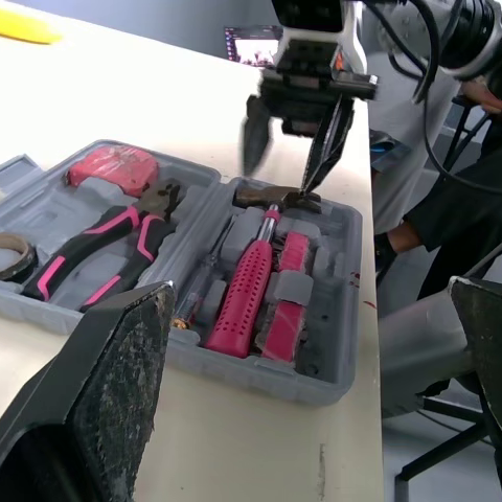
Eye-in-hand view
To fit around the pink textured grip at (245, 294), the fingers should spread 0.02 metres.
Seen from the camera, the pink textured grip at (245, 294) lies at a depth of 0.25 metres.
